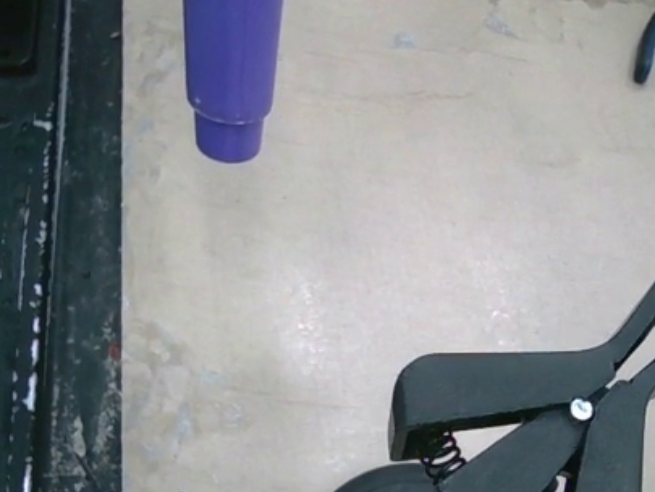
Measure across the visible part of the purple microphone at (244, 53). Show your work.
Real span ≈ 3.0 cm
Endpoints: (186, 53), (277, 53)
Span in the image = 277 - 186 = 91 px
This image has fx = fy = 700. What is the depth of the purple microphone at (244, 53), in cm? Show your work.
Depth = focal length × real span / span in the image = 700 × 3.0 / 91 = 23.1 cm
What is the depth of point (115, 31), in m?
0.449
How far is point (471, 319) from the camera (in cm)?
38.3
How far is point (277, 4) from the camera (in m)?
0.228
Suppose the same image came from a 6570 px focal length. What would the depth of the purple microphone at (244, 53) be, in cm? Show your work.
Depth = focal length × real span / span in the image = 6570 × 3.0 / 91 = 216.6 cm
